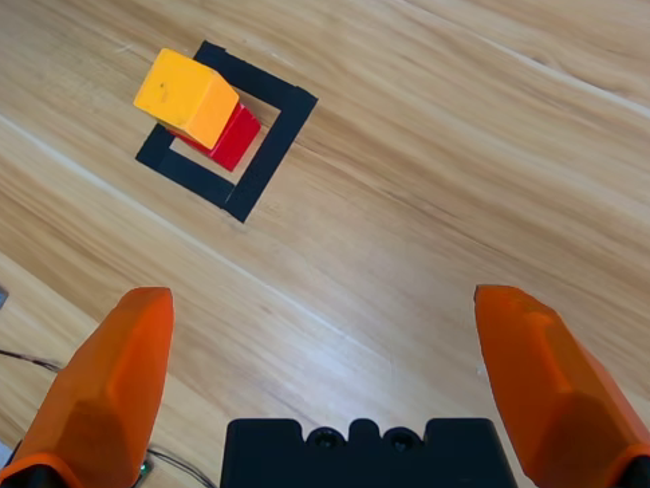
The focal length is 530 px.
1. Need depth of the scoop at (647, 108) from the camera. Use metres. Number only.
not in this picture
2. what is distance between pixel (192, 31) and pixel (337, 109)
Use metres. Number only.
0.131
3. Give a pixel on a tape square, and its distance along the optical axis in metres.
(274, 152), 0.376 meters
